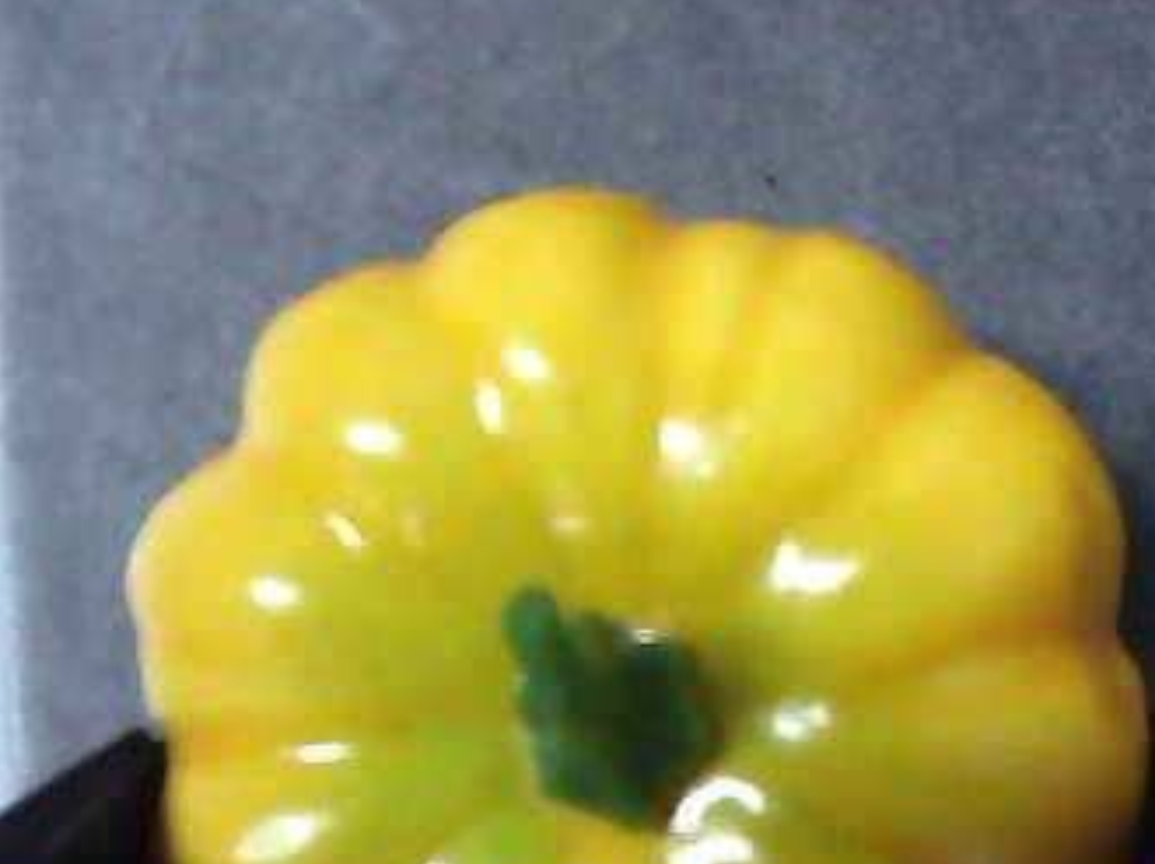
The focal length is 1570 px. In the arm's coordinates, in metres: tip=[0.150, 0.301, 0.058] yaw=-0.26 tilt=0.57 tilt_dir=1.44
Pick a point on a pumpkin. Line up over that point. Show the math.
Pumpkin: at (635, 704)
Going straight down, the gripper lands at: (652, 779)
Offset right in the image ≈ 0.000 m
Offset up in the image ≈ 0.005 m
Image right, in the arm's axes = (cos(yaw), sin(yaw)) = (cos(-0.26), sin(-0.26)) = (0.966, -0.257)
Image up, in the arm's axes = (-sin(yaw), cos(yaw)) = (0.257, 0.966)
Move = offset right * image right + offset up * image up = 0.000 * (0.966, -0.257) + 0.005 * (0.257, 0.966) = (0.001, 0.005) m
Target = tip + move = (0.150, 0.301) + (0.001, 0.005) = (0.151, 0.306) m
Distance to move = sqrt(0.001^2 + 0.005^2) = 0.005 m
Lined up before moving (within 0.02 m)? 0.005 < 0.02, so yes
